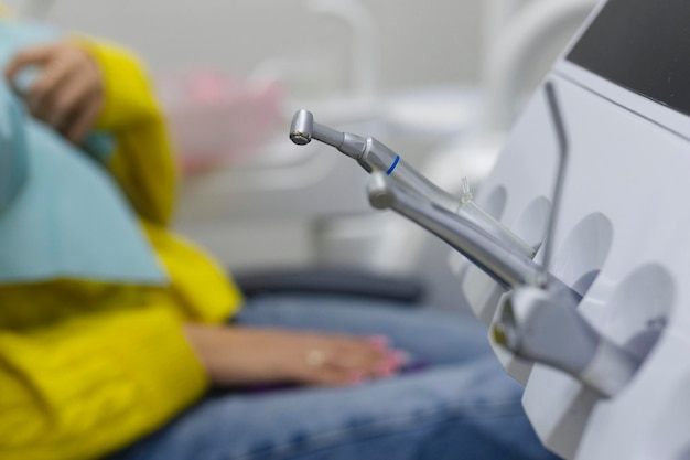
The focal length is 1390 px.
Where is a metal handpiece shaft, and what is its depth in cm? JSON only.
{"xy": [400, 173], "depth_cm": 62.6}
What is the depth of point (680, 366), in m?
0.578
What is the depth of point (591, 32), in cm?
71.0
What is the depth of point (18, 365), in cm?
91.1
